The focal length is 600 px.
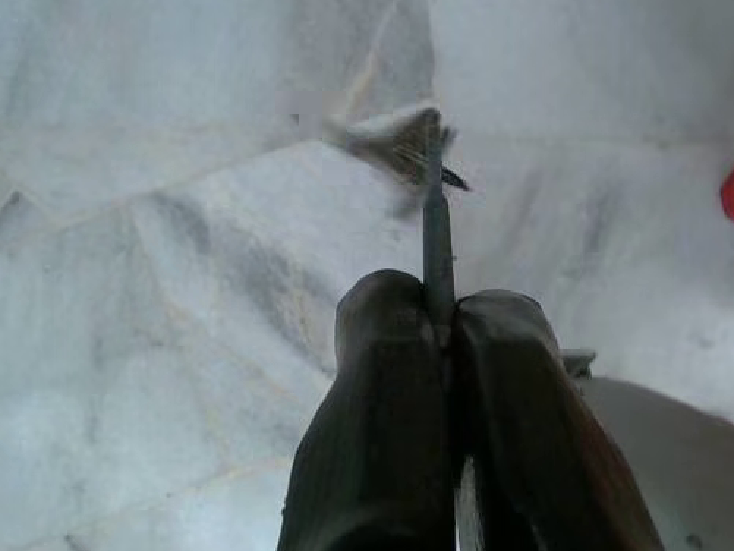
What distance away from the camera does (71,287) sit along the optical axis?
2.227ft

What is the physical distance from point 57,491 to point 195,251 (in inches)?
12.16

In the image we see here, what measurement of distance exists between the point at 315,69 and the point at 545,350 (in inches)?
25.59

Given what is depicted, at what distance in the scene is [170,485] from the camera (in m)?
0.673

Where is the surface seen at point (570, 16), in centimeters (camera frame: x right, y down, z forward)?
(23.0, -29.3, 66.2)

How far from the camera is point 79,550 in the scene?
0.678 m

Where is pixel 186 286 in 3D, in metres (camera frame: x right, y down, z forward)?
(-0.199, 0.012, 0.673)

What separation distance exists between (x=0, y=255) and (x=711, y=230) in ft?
2.605

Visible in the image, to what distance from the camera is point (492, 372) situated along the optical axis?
6.8 centimetres

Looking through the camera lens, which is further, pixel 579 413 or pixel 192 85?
pixel 192 85

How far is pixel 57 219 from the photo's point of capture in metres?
0.681

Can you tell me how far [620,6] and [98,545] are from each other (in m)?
0.843

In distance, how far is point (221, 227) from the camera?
672mm

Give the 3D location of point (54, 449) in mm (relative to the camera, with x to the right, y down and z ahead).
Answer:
(-347, 193, 679)

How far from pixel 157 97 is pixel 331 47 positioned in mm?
204

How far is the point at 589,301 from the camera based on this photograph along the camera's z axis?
0.650 m

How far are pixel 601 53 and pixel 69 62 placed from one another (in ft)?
1.968

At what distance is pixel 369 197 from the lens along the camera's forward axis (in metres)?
0.665

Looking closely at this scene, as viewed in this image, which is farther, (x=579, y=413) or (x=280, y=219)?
(x=280, y=219)

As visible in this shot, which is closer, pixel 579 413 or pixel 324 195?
pixel 579 413

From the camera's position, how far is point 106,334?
677mm
